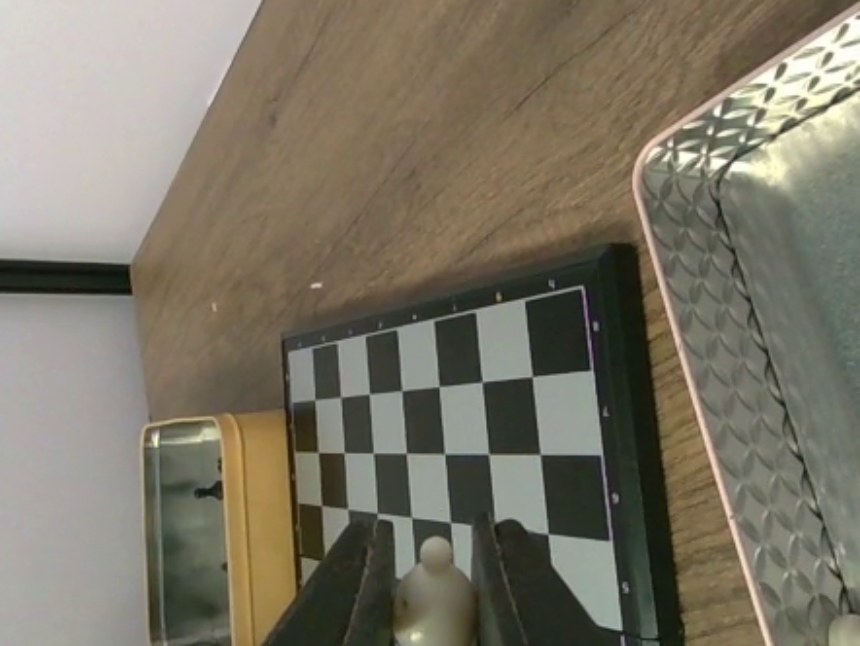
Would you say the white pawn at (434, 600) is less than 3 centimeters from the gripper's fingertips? Yep.
